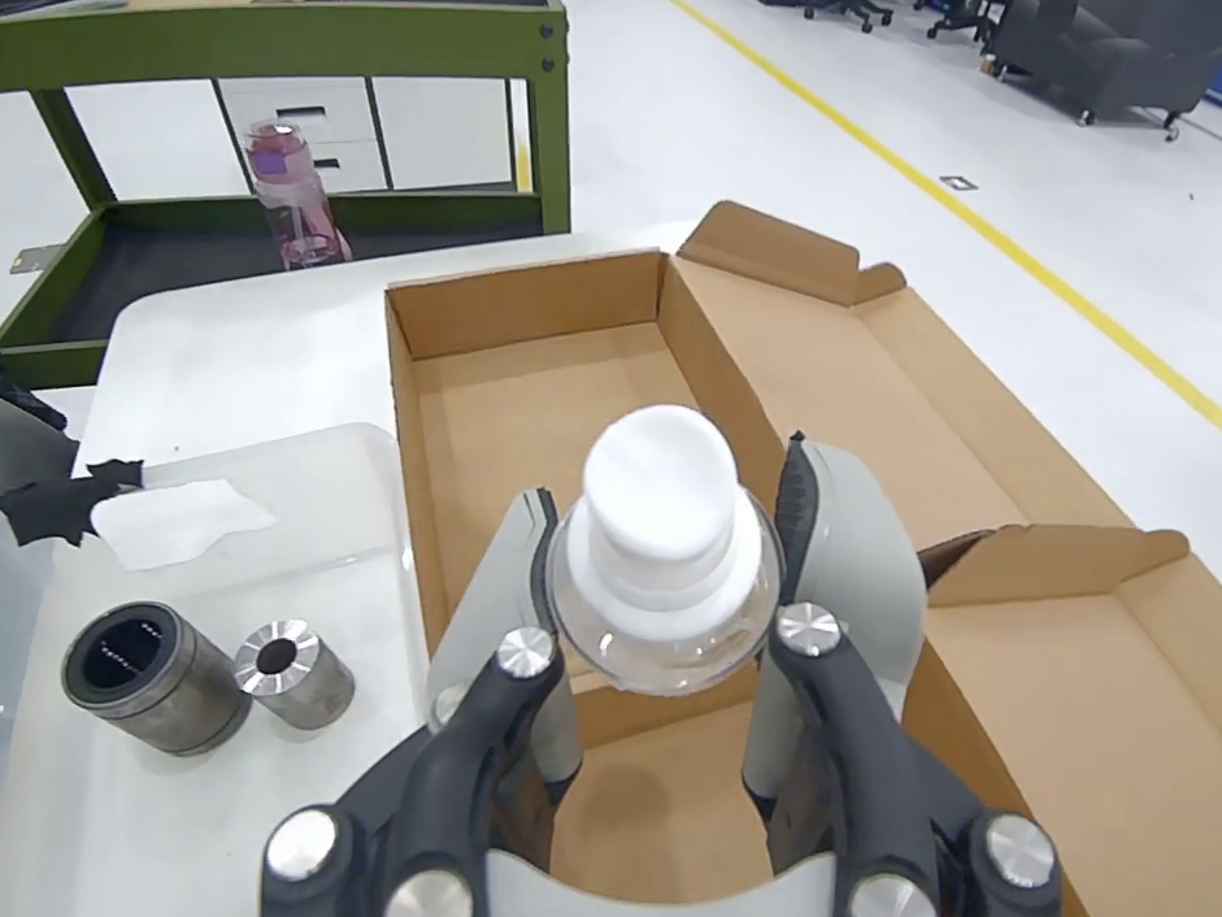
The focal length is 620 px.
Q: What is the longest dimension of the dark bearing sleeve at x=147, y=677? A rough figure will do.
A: around 83 millimeters
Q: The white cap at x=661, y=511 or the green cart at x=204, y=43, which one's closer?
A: the white cap
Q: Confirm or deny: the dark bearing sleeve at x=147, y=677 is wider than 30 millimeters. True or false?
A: true
